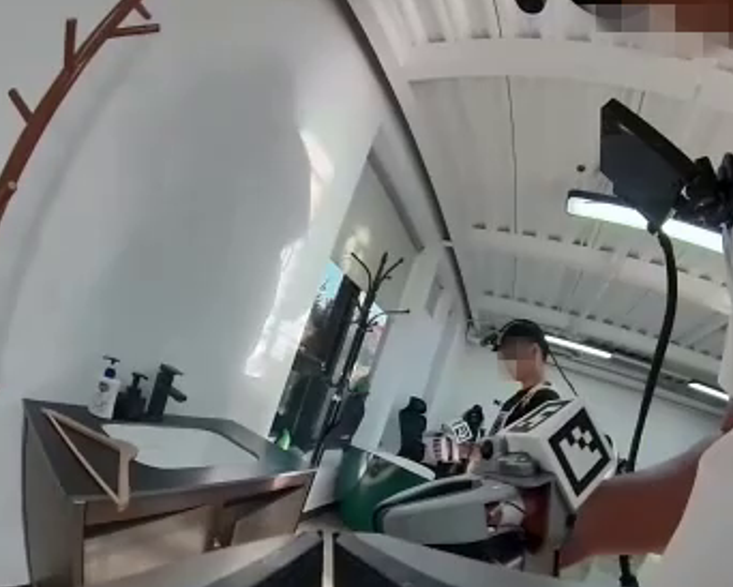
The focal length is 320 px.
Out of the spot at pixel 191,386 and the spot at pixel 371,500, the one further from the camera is the spot at pixel 371,500.
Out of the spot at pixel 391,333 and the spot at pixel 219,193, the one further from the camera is the spot at pixel 391,333.
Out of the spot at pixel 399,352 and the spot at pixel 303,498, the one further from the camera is the spot at pixel 399,352.
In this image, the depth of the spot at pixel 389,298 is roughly 2.96 m.
